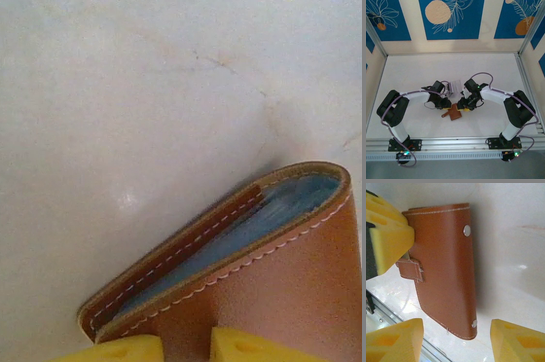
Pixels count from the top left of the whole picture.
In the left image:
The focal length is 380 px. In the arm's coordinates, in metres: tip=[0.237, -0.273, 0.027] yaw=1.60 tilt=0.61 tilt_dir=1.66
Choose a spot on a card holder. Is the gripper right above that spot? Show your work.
Card holder: pixel (286, 282)
Where the gripper would land: (177, 346)
Error right in the image: about 0.025 m
Error up in the image: about 0.014 m
Image right, in the arm's axes = (cos(yaw), sin(yaw)) = (cos(1.60), sin(1.60)) = (-0.029, 1.000)
Image up, in the arm's axes = (-sin(yaw), cos(yaw)) = (-1.000, -0.029)
Move = error right * image right + error up * image up = 0.025 * (-0.029, 1.000) + 0.014 * (-1.000, -0.029) = (-0.015, 0.025) m
Target = tip + move = (0.237, -0.273) + (-0.015, 0.025) = (0.222, -0.248) m
Length of the move = sqrt((-0.015)^2 + 0.025^2) = 0.029 m
Lined up (within 0.02 m)? 0.029 >= 0.02, so no
